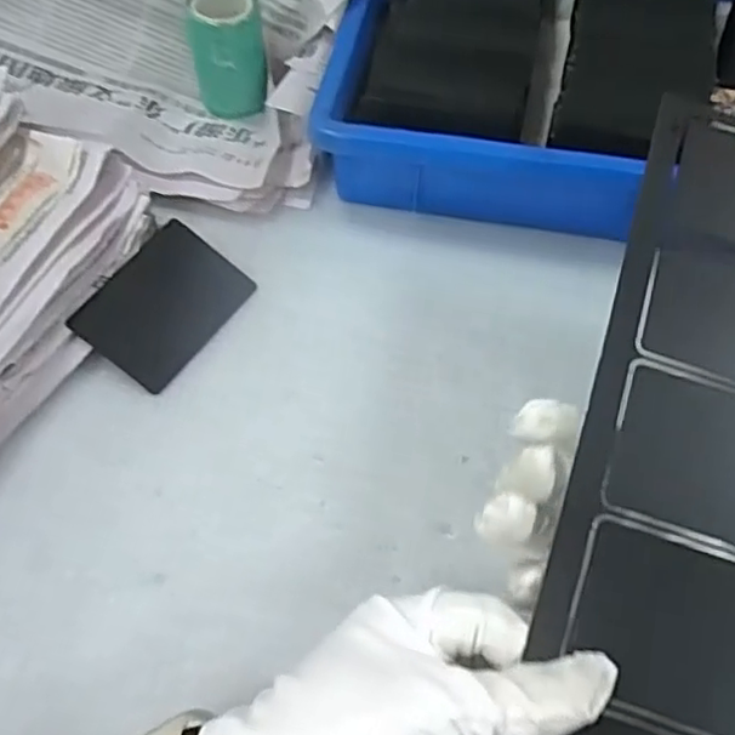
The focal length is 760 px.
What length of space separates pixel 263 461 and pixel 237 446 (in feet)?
0.048

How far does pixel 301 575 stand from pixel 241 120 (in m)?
0.288

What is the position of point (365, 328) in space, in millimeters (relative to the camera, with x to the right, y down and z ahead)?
(-1, -21, 404)

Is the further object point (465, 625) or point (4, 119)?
point (4, 119)

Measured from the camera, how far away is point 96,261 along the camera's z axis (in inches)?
15.02

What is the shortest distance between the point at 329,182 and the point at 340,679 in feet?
0.975

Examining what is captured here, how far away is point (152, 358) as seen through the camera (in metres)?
0.382

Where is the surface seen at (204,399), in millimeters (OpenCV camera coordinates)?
(-81, 16, 378)

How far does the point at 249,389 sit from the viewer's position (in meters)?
0.381

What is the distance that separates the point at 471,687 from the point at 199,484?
167mm

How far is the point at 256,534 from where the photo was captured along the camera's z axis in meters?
0.342

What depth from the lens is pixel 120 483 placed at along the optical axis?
0.347 meters

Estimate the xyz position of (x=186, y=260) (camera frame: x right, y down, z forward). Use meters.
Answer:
(-0.096, -0.057, 0.405)

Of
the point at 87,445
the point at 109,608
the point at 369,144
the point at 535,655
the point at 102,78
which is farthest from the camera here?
the point at 102,78

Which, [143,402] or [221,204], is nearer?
[143,402]

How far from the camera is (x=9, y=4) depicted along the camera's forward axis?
1.535 ft

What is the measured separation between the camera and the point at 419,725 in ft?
0.745

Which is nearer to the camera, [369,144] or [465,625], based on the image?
[465,625]

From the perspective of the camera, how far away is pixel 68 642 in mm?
314

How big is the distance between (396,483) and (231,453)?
3.12 inches

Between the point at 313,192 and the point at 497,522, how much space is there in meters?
0.258

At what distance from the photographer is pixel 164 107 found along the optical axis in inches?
18.56

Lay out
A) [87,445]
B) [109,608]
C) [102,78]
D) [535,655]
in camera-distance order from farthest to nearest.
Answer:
1. [102,78]
2. [87,445]
3. [109,608]
4. [535,655]
